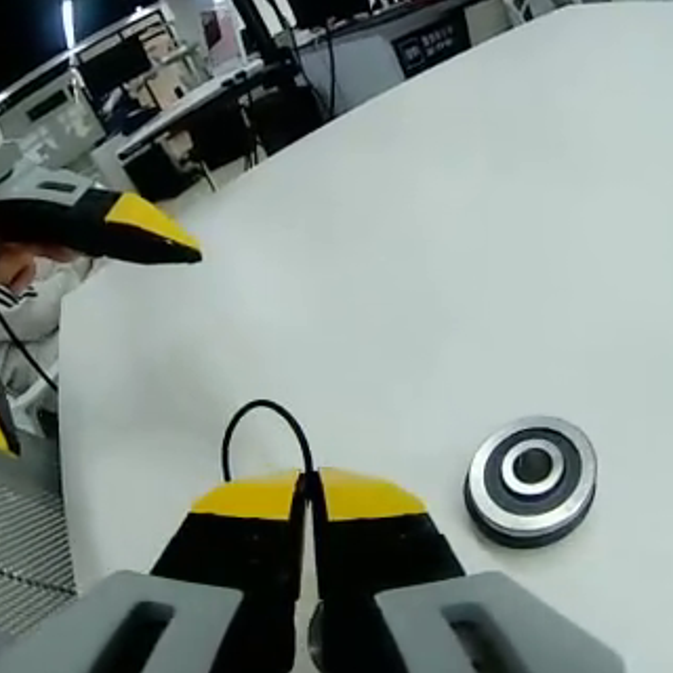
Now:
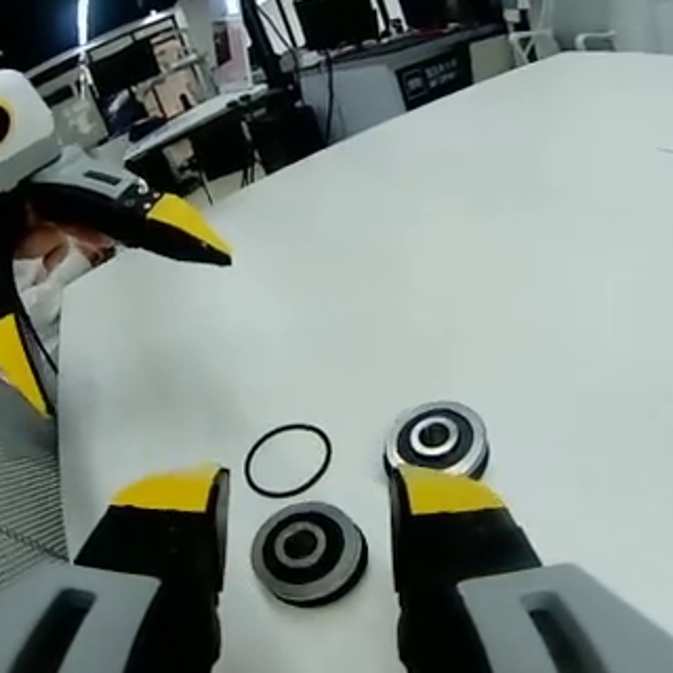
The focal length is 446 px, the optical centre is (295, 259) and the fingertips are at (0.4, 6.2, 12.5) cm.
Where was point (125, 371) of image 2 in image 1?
[122, 391]
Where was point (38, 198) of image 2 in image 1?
out of view
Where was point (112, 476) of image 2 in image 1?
[107, 510]
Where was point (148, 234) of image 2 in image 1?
[110, 239]
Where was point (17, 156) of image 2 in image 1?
out of view
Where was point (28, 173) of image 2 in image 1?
out of view
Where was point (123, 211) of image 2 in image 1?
[80, 219]
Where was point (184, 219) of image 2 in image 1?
[145, 218]
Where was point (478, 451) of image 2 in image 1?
[587, 486]
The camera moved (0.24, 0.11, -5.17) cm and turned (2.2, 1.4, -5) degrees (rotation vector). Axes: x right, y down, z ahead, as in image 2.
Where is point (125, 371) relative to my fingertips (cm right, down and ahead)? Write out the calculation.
In image 1: (122, 391)
Lens distortion: large, but it has little effect on this depth
Corrected for the turn = (122, 391) rotated by (-2.2, -1.4, 5) degrees = (95, 395)
Disparity in x = 95 − 125 = -30 px
Pixels from centre = 95 − 295 = -200 px
Depth = (focal length × move right − pixels from centre × move ahead) / disparity = (446 × 0.24 − (-200) × (-5.17)) / (-30) = (107.04 − 1034) / (-30) = -926.96 / (-30) = 30.9 cm
Right of the camera ≈ -12.7 cm
Down from the camera ≈ 8.3 cm
Offset = (right, down, depth) − fingertips = (-12.7, 8.3, 30.9) − (0.4, 6.2, 12.5) = (-13.1, 2.1, 18.4) cm
Between the fingers? no
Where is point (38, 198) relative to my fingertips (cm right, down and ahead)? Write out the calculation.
In image 1: out of view, so can't triangulate
Estimated depth ≈ 22.6 cm
Right of the camera ≈ -14.9 cm
Down from the camera ≈ -3.5 cm
Offset = (right, down, depth) − fingertips = (-14.9, -3.5, 22.6) − (0.4, 6.2, 12.5) = (-15.3, -9.7, 10.1) cm
Between the fingers? no
